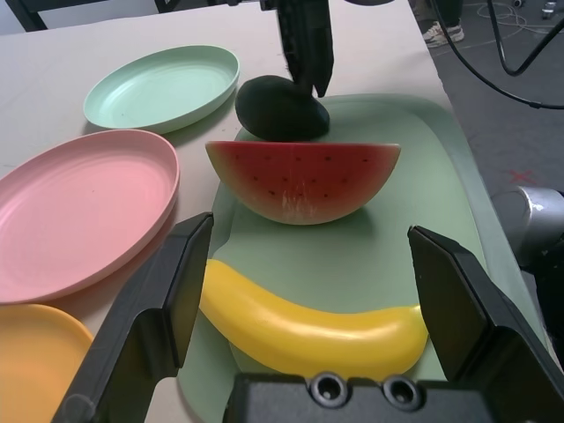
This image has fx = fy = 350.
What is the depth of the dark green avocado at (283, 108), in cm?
32.6
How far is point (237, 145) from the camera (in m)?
0.239
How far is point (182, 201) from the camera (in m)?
0.319
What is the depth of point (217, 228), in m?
0.288
